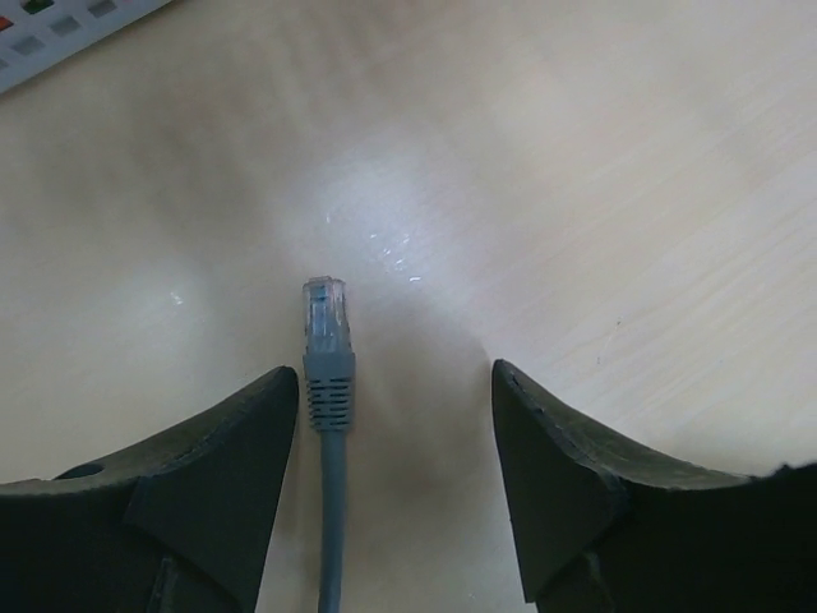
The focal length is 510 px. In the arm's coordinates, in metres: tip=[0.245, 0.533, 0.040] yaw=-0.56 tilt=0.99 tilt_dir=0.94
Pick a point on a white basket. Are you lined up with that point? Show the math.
White basket: at (49, 31)
Where the gripper would land, going straight down: (392, 375)
Error right in the image ~ -0.093 m
Error up in the image ~ 0.094 m
Image right, in the arm's axes = (cos(yaw), sin(yaw)) = (cos(-0.56), sin(-0.56)) = (0.847, -0.531)
Image up, in the arm's axes = (-sin(yaw), cos(yaw)) = (0.531, 0.847)
Move = error right * image right + error up * image up = -0.093 * (0.847, -0.531) + 0.094 * (0.531, 0.847) = (-0.029, 0.129) m
Target = tip + move = (0.245, 0.533) + (-0.029, 0.129) = (0.216, 0.662) m
Length of the move = sqrt((-0.029)**2 + 0.129**2) = 0.132 m
Lined up (within 0.02 m)? 0.132 >= 0.02, so no
